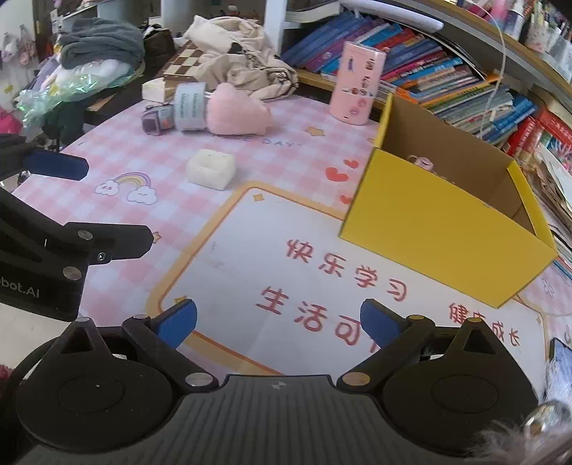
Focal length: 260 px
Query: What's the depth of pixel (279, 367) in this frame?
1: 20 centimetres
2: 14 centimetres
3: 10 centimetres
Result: 1
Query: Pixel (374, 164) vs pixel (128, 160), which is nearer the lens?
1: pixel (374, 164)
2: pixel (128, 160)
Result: 1
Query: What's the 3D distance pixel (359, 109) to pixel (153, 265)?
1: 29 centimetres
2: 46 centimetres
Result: 2
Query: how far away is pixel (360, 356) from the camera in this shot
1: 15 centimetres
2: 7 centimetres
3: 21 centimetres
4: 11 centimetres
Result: 3
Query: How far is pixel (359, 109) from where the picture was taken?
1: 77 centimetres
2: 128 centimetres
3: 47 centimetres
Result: 3
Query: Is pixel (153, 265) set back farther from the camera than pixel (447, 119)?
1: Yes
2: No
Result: 2
